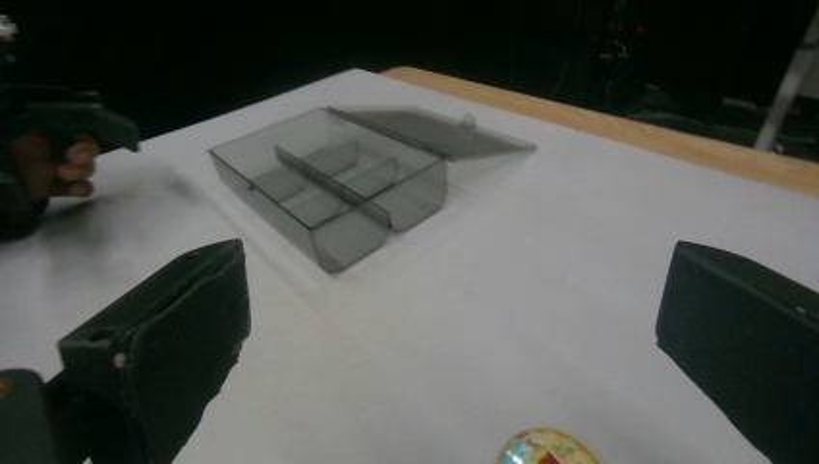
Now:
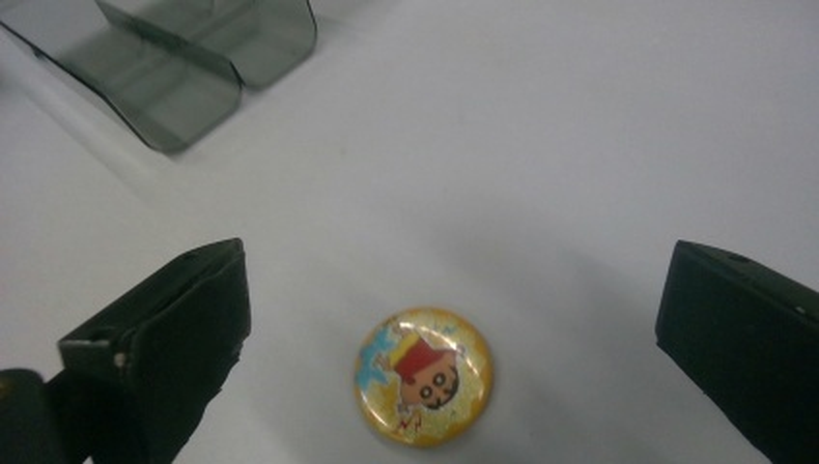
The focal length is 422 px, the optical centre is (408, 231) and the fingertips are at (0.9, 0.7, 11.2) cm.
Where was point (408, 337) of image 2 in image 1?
[539, 450]
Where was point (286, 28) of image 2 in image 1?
[419, 187]
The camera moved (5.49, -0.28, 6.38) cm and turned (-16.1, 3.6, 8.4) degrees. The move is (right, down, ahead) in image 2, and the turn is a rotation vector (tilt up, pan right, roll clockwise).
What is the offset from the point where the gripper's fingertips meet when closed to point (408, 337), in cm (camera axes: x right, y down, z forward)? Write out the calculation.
Same point in image 1: (539, 450)
Lens distortion: small
Without the rotation = (539, 450) rotated by (16.1, -3.6, -8.4) degrees = (519, 297)
Parallax in x = 519 - 408 = 111 px
Pixels from centre = 519 - 408 = 111 px
Depth = (focal length * move right - pixels from centre * move ahead) / parallax = (422 * 5.49 - 111 * 6.38) / 111 = (2316.78 - 708.18) / 111 = 1608.6 / 111 = 14.5 cm
Right of the camera = (x - centre x) * depth / focal length = (408 - 408) * 14.5 / 422 = 0.0 cm
Down from the camera = (y - centre y) * depth / focal length = (337 - 231) * 14.5 / 422 = 3.6 cm
Offset = (right, down, depth) - fingertips = (0.0, 3.6, 14.5) - (0.9, 0.7, 11.2) = (-0.9, 2.9, 3.3) cm
Between the fingers? no
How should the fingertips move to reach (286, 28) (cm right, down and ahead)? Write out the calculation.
Same point in image 1: (419, 187)
Lens distortion: small
Without the rotation = (419, 187) rotated by (16.1, -3.6, -8.4) degrees = (376, 61)
Parallax in x = 376 - 286 = 90 px
Pixels from centre = 376 - 408 = -32 px
Depth = (focal length * move right - pixels from centre * move ahead) / parallax = (422 * 5.49 - (-32) * 6.38) / 90 = (2316.78 - (-204.16)) / 90 = 2520.94 / 90 = 28.0 cm
Right of the camera ~ -8.2 cm
Down from the camera ~ -13.6 cm
Offset = (right, down, depth) - fingertips = (-8.2, -13.6, 28.0) - (0.9, 0.7, 11.2) = (-9.1, -14.3, 16.8) cm
Between the fingers? no
